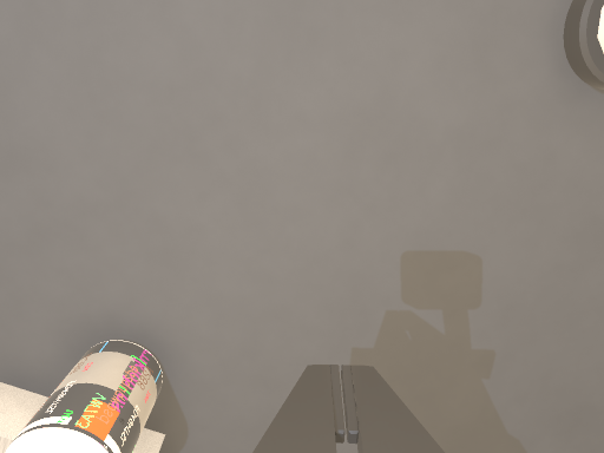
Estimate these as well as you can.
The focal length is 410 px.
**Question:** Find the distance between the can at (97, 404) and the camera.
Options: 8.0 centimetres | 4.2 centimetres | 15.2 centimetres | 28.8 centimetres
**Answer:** 28.8 centimetres

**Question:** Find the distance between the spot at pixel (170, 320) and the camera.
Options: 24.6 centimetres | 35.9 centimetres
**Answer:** 35.9 centimetres

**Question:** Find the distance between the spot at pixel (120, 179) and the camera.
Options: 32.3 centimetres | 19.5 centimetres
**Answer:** 32.3 centimetres

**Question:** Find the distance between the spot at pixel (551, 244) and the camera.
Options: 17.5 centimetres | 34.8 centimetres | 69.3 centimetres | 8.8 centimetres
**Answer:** 34.8 centimetres

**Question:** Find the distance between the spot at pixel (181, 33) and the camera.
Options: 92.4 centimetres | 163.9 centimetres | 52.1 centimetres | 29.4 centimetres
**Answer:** 29.4 centimetres

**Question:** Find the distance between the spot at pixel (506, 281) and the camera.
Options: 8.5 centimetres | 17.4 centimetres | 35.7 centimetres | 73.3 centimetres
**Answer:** 35.7 centimetres

